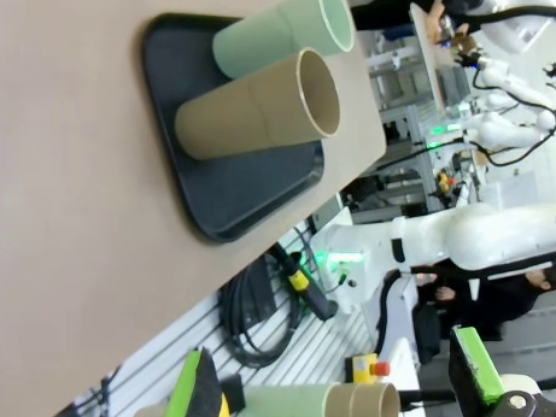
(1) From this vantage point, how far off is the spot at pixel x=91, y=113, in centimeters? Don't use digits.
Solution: Thirty-six centimetres
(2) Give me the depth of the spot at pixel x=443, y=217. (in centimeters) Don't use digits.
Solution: Ninety centimetres
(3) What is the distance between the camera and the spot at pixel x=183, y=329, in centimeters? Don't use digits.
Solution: Sixty-one centimetres
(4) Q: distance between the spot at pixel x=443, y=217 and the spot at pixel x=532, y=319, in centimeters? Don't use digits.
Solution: Three hundred ninety centimetres
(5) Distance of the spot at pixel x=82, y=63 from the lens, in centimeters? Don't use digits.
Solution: Thirty-six centimetres
